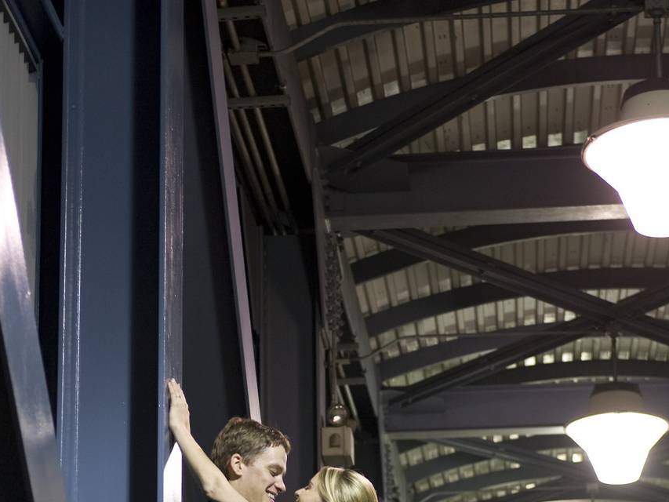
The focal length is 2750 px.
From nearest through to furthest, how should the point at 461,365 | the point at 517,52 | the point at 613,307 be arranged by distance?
1. the point at 517,52
2. the point at 613,307
3. the point at 461,365

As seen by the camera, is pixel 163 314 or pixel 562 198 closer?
pixel 163 314

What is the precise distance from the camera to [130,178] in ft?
25.8

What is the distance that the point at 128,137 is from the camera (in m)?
7.94

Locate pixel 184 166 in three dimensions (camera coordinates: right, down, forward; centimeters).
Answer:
(-53, -30, 977)

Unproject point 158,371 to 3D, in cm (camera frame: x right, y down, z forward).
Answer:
(-47, 32, 738)

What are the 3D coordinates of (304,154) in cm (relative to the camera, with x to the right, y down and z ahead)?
(-20, -64, 1802)

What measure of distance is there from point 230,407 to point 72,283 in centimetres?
321

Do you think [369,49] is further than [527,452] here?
No

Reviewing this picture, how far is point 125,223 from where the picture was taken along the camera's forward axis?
7749mm

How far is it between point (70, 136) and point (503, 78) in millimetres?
9653

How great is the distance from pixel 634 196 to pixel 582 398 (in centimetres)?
1777

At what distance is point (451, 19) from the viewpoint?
53.7ft

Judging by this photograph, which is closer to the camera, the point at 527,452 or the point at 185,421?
the point at 185,421

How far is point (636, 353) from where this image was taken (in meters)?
33.6

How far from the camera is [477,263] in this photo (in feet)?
72.3

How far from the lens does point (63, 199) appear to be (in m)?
7.84

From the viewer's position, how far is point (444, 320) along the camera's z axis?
102 feet

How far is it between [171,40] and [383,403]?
889 inches

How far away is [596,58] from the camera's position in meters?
19.4

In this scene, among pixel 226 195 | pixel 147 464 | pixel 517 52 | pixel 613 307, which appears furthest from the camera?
pixel 613 307

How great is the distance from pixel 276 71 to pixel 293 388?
4.40 metres

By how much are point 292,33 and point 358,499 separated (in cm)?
927
